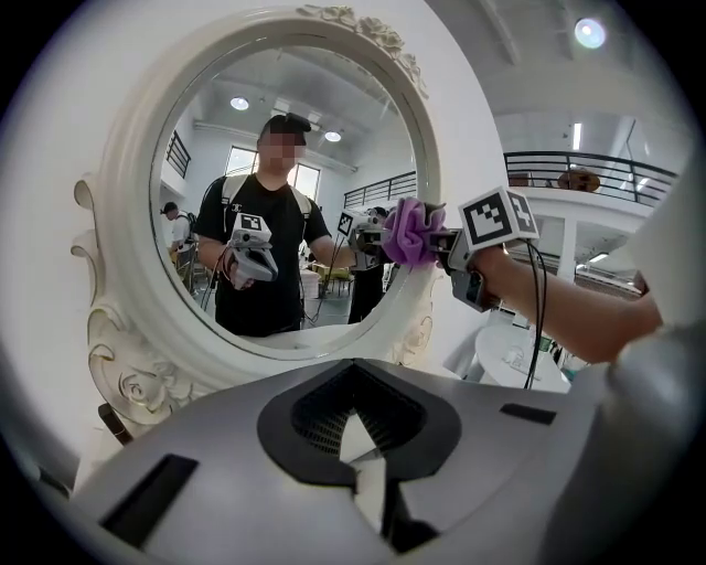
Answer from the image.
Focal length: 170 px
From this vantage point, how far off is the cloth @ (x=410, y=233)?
0.303 meters
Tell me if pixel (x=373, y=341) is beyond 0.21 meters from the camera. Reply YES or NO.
YES
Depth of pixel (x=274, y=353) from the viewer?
0.228 meters
